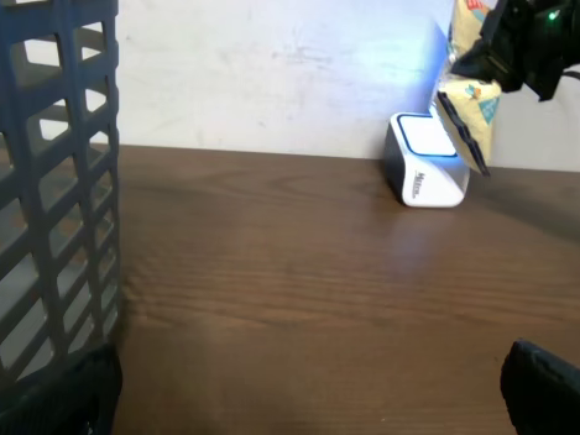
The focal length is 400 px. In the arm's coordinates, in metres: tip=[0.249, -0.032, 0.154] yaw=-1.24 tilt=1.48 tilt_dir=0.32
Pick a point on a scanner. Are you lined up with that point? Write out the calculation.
Scanner: pixel (428, 167)
Where the gripper would land, going straight down: below the image
Gap right in the image ≈ 0.154 m
Gap up in the image ≈ 0.377 m
Image right, in the arm's axes = (cos(yaw), sin(yaw)) = (cos(-1.24), sin(-1.24)) = (0.325, -0.946)
Image up, in the arm's axes = (-sin(yaw), cos(yaw)) = (0.946, 0.325)
Move = gap right * image right + gap up * image up = 0.154 * (0.325, -0.946) + 0.377 * (0.946, 0.325) = (0.407, -0.023) m
Target = tip + move = (0.249, -0.032) + (0.407, -0.023) = (0.656, -0.055) m
Length of the move = sqrt(0.407^2 + (-0.023)^2) = 0.408 m
Lined up (within 0.02 m)? 0.408 >= 0.02, so no
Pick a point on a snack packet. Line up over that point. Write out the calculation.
Snack packet: pixel (469, 104)
Where the gripper would land, going straight down: below the image
Gap right in the image ≈ 0.167 m
Gap up in the image ≈ 0.352 m
Image right, in the arm's axes = (cos(yaw), sin(yaw)) = (cos(-1.24), sin(-1.24)) = (0.325, -0.946)
Image up, in the arm's axes = (-sin(yaw), cos(yaw)) = (0.946, 0.325)
Move = gap right * image right + gap up * image up = 0.167 * (0.325, -0.946) + 0.352 * (0.946, 0.325) = (0.387, -0.044) m
Target = tip + move = (0.249, -0.032) + (0.387, -0.044) = (0.636, -0.076) m
Length of the move = sqrt(0.387^2 + (-0.044)^2) = 0.389 m
Lined up already (within 0.02 m)? 0.389 >= 0.02, so no
